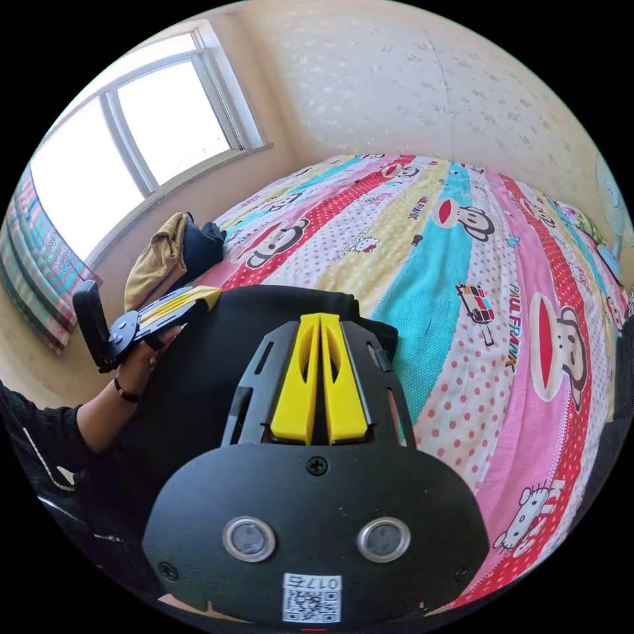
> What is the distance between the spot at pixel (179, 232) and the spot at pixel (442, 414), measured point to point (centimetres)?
That's roughly 72.4 cm.
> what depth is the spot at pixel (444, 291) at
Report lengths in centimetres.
25.2 cm, roughly.
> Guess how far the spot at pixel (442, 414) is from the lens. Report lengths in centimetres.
Somewhere near 16.0 cm.
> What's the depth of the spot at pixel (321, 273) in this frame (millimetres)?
About 338 mm.
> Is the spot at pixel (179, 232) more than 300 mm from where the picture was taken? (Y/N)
Y.
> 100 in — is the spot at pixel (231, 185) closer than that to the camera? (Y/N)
Y.
